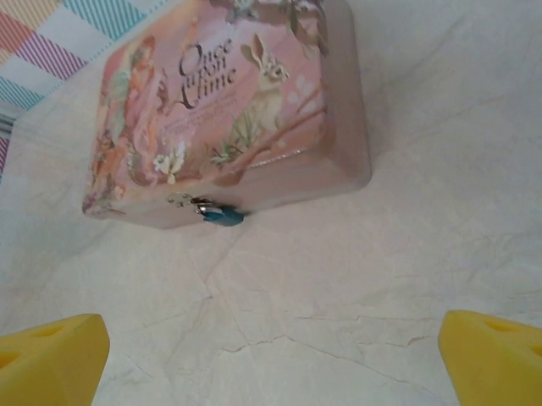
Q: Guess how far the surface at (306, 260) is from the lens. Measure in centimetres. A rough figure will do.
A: ~26 cm
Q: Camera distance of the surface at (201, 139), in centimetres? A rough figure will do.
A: ~23 cm
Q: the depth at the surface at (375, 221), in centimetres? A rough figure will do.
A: ~24 cm
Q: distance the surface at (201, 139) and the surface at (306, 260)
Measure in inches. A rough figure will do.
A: ~5 in
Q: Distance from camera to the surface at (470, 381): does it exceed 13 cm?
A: no
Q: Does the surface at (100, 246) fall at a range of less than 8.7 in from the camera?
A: no
